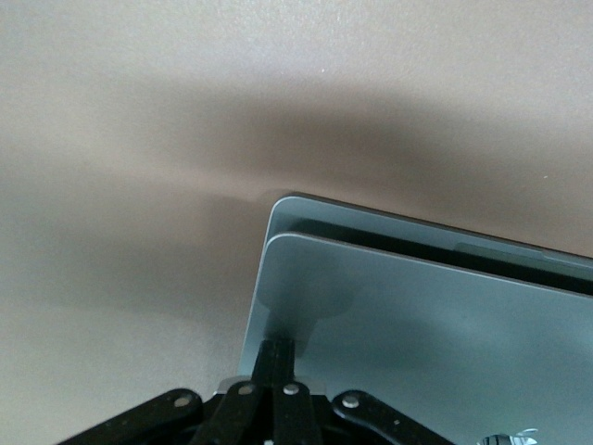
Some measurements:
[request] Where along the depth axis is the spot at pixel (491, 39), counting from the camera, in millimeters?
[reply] 131 mm
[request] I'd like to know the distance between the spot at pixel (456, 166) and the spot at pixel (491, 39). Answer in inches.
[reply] 1.9 in
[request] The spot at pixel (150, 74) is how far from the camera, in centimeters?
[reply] 13.7 cm
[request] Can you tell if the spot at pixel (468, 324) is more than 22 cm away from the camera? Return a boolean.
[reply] false
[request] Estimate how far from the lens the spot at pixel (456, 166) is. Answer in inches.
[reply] 6.0 in
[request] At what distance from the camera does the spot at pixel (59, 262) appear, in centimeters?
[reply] 17.4 cm
